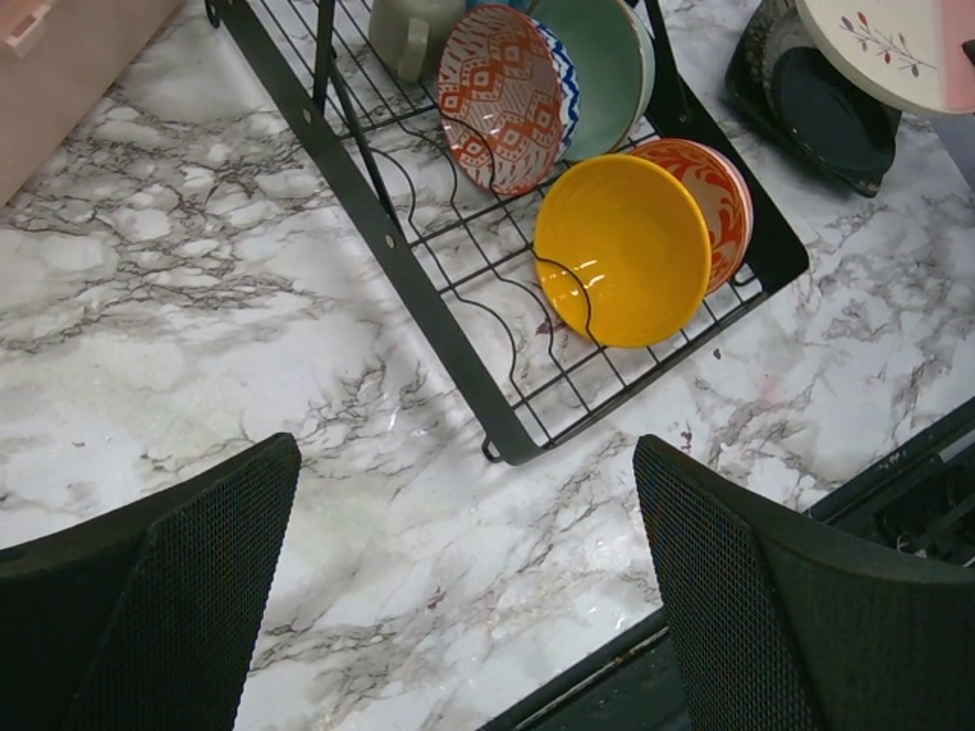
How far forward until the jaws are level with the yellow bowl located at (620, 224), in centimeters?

Approximately 24.5 cm.

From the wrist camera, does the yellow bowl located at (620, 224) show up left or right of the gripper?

Right.

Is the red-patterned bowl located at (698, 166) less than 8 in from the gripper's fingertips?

Nope.

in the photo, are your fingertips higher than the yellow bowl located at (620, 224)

Nope.

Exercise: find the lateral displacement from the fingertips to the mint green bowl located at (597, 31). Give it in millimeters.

Right 78 mm.

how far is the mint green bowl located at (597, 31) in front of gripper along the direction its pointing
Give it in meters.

Approximately 0.352 m.

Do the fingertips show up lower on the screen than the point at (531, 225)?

Yep.

